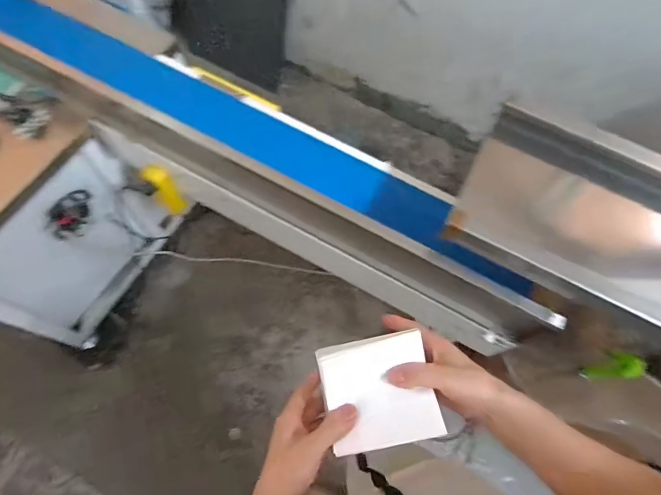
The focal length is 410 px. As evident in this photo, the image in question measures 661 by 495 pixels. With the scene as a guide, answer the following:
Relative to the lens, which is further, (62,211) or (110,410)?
(110,410)

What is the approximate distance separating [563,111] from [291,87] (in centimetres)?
116.2

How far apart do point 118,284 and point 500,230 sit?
1842 millimetres

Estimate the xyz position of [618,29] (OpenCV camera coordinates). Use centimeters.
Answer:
(103.3, -78.3, 146.4)

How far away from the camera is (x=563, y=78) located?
4.868 feet

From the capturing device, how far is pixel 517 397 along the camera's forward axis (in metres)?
0.438

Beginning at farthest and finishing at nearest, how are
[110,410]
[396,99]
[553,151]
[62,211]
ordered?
1. [396,99]
2. [110,410]
3. [62,211]
4. [553,151]

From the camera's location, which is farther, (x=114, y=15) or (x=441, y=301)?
(x=114, y=15)

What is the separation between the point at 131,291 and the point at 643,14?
6.446 feet

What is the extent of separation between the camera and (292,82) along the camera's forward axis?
74.85 inches

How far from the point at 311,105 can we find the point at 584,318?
153.4cm

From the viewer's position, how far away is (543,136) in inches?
30.67

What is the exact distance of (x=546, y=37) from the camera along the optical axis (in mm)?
1429

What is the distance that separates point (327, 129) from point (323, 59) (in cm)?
32.0

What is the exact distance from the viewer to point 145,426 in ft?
5.090

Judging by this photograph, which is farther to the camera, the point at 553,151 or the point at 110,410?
the point at 110,410

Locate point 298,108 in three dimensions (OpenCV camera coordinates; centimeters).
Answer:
(-15.7, -67.4, 198.1)

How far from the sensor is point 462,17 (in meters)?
1.503

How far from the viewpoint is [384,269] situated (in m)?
0.856

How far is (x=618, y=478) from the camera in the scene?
0.376 metres

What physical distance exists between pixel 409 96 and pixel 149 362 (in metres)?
1.537

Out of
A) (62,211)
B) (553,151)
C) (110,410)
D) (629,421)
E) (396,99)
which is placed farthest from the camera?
(396,99)

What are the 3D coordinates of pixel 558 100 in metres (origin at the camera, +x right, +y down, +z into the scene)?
(0.872, -0.562, 1.556)
